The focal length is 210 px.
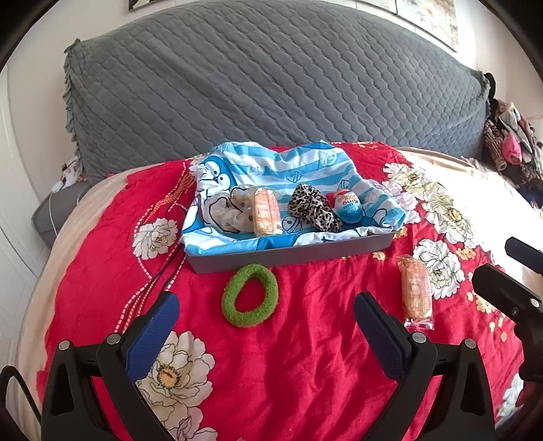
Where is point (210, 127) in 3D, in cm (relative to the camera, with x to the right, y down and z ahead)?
(-17.8, -32.5, 57.4)

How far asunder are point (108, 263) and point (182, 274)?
14.9 cm

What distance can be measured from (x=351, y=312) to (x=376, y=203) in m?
0.169

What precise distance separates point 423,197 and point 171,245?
505mm

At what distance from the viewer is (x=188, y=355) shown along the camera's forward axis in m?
0.203

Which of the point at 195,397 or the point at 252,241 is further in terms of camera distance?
the point at 252,241

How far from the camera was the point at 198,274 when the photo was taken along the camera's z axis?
28.4 centimetres

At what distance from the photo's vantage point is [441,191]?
1.171 feet

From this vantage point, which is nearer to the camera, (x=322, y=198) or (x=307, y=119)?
(x=322, y=198)

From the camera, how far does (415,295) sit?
205 millimetres

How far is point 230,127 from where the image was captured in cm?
58.4

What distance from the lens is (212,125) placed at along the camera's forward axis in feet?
1.873

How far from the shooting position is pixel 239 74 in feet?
1.610

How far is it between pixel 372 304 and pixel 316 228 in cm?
24.5

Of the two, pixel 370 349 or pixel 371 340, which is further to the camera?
pixel 370 349

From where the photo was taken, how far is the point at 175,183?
447mm

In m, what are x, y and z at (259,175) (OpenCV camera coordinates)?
(-0.018, -0.118, 0.422)

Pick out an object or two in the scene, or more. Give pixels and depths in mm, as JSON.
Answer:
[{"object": "wrapped snack pack", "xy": [265, 211], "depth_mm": 302}, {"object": "blue striped cartoon cloth", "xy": [272, 169], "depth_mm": 411}, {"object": "blue-and-red toy egg", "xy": [347, 206], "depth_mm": 304}, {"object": "pale scrunchie", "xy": [230, 211], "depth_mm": 308}, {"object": "leopard-print scrunchie", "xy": [312, 207], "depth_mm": 301}, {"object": "green scrunchie", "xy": [249, 294], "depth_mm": 257}]
